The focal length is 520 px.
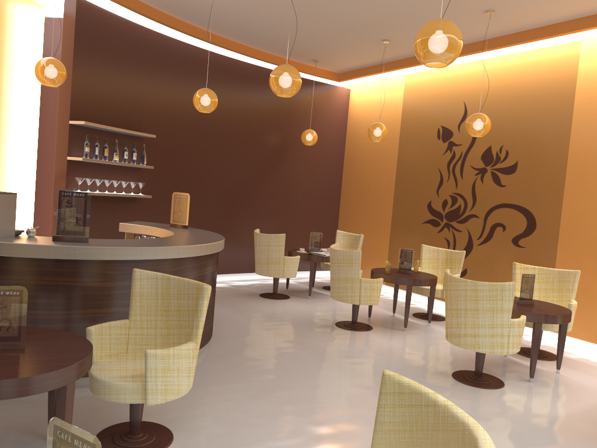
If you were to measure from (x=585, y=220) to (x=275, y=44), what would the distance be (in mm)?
5273

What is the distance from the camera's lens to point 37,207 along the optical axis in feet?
24.6

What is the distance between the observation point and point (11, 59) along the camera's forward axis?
6.42 metres

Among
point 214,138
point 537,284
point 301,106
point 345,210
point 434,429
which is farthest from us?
point 345,210

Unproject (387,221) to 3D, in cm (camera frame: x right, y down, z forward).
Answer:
(162, -5, 941)

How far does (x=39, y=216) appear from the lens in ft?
24.6

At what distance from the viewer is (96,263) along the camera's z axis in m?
3.90

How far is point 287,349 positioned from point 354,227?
5.11 meters

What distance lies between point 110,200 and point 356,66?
16.3ft

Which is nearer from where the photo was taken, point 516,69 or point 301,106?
point 516,69

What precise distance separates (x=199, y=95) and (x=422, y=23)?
3.13 meters

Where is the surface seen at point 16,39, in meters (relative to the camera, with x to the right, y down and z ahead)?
(-3.52, -2.30, 6.46)

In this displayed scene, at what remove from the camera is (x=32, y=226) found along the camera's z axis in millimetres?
7025

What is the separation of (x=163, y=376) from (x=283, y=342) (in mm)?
2751

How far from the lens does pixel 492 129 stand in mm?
7647

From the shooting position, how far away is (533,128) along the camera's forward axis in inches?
280

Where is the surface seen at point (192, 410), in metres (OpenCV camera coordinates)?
(-0.77, 1.35, 3.72)

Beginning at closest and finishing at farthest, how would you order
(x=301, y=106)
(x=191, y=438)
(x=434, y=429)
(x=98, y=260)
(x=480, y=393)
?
(x=434, y=429)
(x=191, y=438)
(x=98, y=260)
(x=480, y=393)
(x=301, y=106)

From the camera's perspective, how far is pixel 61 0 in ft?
22.3

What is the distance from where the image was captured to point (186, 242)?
15.2 ft

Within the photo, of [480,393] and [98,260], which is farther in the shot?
[480,393]

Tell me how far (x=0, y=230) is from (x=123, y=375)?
1.67 metres

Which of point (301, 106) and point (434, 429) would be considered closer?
point (434, 429)
